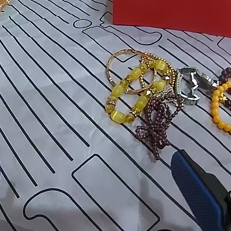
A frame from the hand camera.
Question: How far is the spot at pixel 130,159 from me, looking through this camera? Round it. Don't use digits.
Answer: eighteen centimetres

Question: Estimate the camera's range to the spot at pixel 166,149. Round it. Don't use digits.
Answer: eighteen centimetres

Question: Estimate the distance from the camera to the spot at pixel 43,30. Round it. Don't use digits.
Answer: twenty-six centimetres

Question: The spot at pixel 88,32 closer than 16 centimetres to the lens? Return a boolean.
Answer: false

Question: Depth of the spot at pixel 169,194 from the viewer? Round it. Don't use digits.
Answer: sixteen centimetres

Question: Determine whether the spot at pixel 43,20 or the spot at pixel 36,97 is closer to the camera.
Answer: the spot at pixel 36,97

